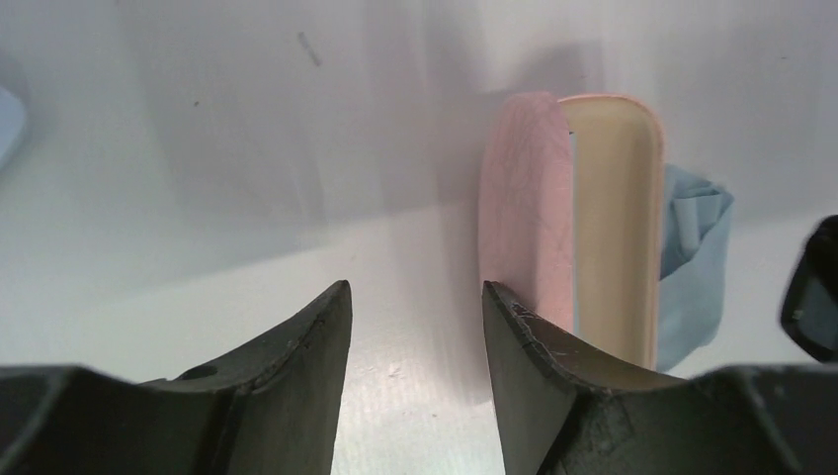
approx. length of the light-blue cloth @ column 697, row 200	9.3 cm
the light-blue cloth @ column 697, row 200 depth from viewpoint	22.2 cm
